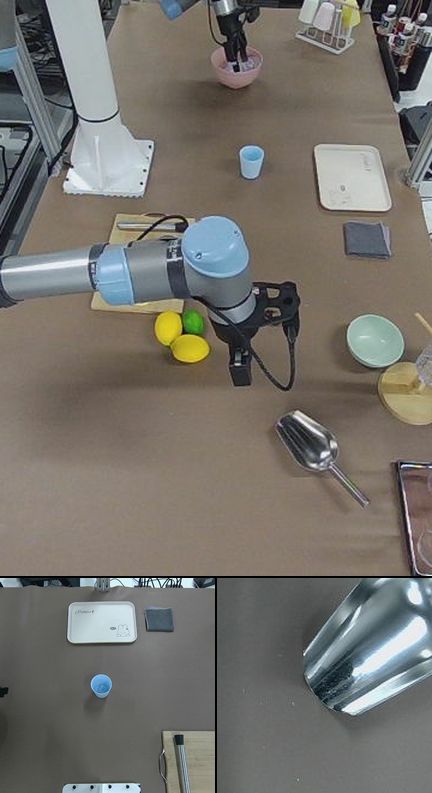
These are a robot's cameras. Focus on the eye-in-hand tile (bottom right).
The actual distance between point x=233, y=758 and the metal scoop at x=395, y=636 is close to 0.168 m.
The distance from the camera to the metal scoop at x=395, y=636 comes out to 0.421 m.
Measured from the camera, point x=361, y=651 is 0.419 m away.
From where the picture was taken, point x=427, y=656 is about 0.422 m away.
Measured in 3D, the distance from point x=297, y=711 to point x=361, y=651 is 0.075 m.
